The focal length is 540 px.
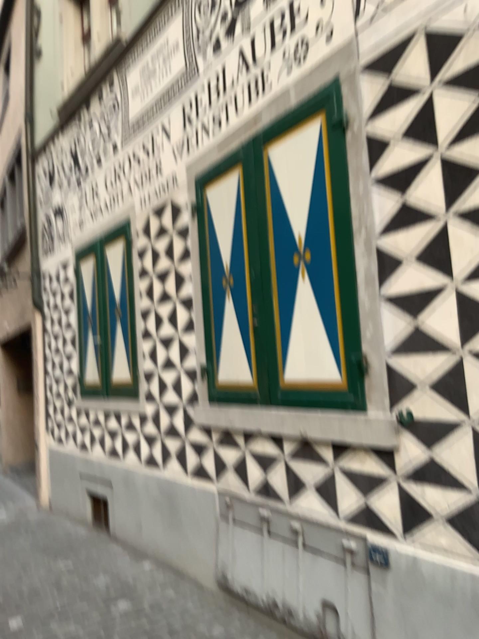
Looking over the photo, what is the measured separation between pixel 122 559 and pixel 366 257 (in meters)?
3.38

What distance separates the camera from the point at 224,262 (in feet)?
11.5

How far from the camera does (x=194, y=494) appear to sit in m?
3.87

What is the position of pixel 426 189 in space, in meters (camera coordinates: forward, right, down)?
(2.17, 0.75, -0.52)

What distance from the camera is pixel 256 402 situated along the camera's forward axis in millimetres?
3213

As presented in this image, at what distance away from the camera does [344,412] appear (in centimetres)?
259

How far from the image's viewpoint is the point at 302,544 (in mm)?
2904

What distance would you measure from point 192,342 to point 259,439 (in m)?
0.98

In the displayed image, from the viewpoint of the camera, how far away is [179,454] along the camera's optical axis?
13.3 feet

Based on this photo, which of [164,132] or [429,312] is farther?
[164,132]

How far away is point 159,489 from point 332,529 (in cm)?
199

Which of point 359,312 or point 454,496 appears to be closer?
point 454,496

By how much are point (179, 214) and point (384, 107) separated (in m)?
1.97

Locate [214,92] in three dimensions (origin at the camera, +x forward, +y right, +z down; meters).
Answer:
(3.58, -0.17, -1.50)

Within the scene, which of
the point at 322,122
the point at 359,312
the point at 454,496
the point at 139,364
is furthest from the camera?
the point at 139,364

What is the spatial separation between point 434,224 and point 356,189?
48 centimetres

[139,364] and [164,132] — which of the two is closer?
[164,132]

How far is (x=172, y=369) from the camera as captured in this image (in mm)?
4102

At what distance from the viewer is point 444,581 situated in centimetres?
214

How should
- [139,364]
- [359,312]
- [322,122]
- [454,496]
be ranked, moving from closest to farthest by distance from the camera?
[454,496] < [359,312] < [322,122] < [139,364]

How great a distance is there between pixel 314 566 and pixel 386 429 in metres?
0.96

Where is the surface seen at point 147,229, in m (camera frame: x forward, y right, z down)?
(4.47, -0.77, -0.73)

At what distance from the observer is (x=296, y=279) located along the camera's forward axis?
9.36 ft
